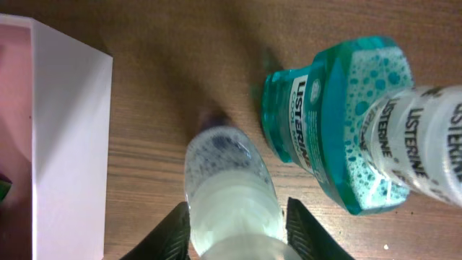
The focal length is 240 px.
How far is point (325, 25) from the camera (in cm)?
21.6
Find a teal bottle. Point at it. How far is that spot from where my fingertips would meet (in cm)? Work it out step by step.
Where the fingertips would meet: pixel (228, 215), depth ~ 9.5 cm
Teal bottle: pixel (320, 96), depth ~ 10.0 cm
Ahead = object depth - fingertip depth = 10.0 - 9.5 = 0.5 cm
Right of the fingertips ~ 3.9 cm
Down from the fingertips ~ -4.9 cm
Total distance = sqrt(ahead**2 + right**2 + down**2) = sqrt(0.5**2 + 3.9**2 + (-4.9)**2) = 6.3 cm
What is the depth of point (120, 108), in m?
0.210
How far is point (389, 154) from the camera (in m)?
0.067
